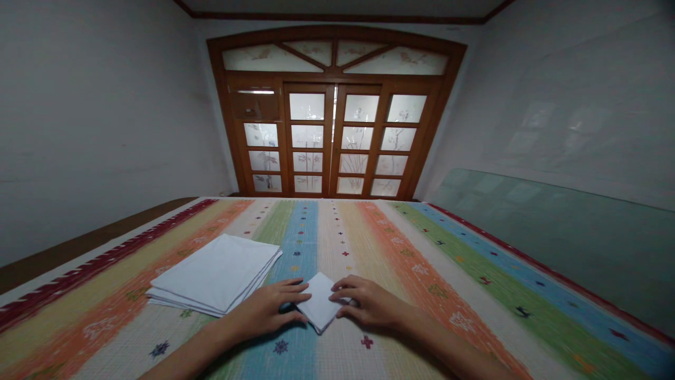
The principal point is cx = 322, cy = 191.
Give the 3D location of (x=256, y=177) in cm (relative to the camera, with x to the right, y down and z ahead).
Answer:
(-102.0, -27.7, 251.8)

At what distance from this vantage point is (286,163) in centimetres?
233.6

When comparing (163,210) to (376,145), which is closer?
(163,210)

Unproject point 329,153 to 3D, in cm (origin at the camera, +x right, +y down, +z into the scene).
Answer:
(8.8, -67.9, 223.2)

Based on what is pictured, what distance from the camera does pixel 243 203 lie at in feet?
2.919

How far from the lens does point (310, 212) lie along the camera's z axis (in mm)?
784

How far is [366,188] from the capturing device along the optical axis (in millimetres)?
2596

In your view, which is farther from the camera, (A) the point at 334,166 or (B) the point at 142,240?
(A) the point at 334,166

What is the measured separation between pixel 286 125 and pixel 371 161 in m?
1.290

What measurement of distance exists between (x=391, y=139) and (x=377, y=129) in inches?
9.70

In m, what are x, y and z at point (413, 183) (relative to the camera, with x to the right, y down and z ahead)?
(1.360, -0.148, 2.474)

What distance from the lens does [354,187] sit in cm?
259.3

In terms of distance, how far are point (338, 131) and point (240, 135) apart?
1275 mm

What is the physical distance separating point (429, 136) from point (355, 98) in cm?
112.0

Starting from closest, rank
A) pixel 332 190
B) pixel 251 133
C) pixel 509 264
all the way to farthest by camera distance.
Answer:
pixel 509 264, pixel 251 133, pixel 332 190

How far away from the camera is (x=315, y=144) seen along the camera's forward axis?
2.192 m

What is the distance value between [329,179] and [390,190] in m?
0.990

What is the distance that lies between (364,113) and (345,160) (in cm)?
77.7

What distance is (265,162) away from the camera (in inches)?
92.58

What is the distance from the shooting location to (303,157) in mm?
2281

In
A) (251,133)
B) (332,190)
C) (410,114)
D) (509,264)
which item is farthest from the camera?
(332,190)

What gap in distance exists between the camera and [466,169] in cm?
196.8

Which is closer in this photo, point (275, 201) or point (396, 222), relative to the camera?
point (396, 222)
